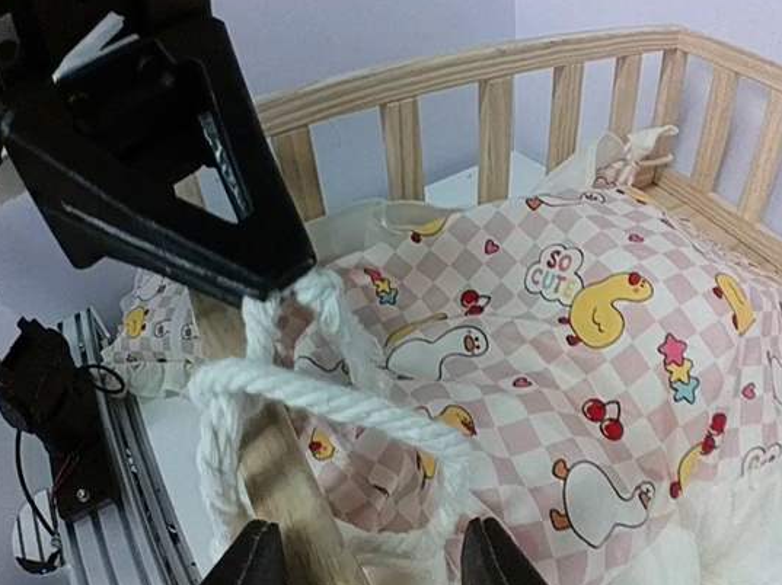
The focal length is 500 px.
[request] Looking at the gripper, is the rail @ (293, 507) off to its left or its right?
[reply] left
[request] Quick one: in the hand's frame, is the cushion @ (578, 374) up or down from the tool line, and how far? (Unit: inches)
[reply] 2.2 inches down
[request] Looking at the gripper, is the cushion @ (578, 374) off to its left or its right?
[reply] right
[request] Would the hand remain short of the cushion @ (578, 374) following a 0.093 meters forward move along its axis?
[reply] yes
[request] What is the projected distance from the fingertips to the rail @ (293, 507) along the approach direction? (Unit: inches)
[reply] about 0.4 inches
